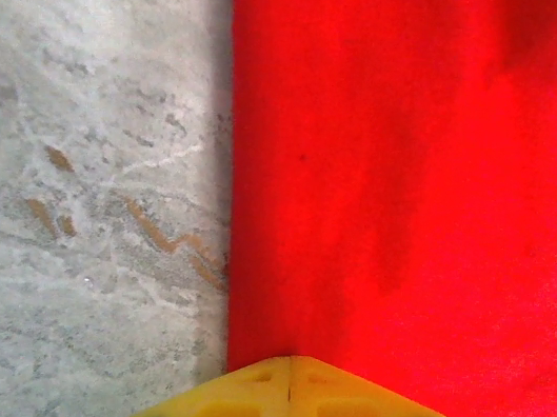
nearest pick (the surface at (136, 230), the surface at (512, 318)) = surface at (136, 230)
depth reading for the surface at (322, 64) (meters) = 0.096
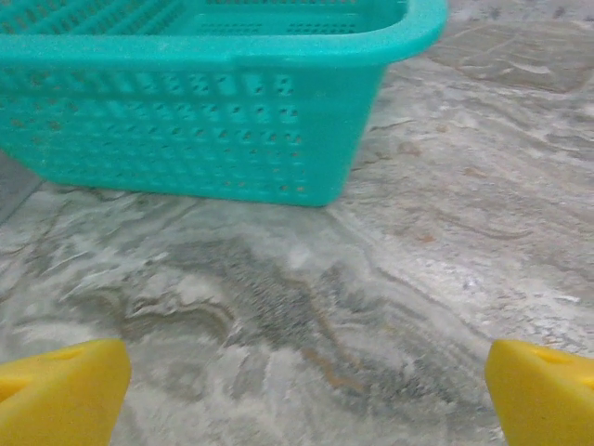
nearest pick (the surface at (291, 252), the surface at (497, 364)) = surface at (497, 364)
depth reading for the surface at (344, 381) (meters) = 0.143
